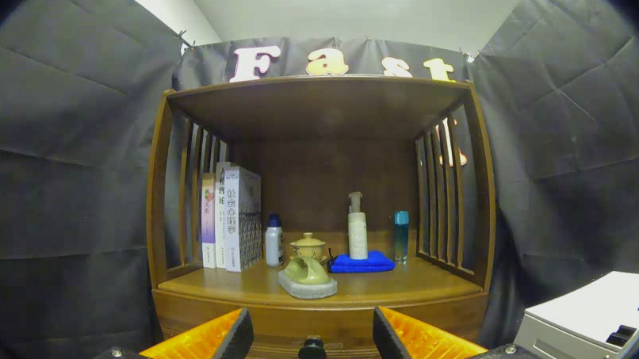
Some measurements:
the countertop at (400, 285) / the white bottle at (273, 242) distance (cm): 30
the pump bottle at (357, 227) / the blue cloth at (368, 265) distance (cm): 12
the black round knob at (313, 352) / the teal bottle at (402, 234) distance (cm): 39
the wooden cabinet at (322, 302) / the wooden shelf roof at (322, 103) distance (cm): 40
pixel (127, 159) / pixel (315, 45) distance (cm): 122
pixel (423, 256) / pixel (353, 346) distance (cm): 37
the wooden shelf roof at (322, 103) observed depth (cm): 48
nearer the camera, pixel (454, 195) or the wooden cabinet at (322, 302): wooden cabinet at (322, 302)
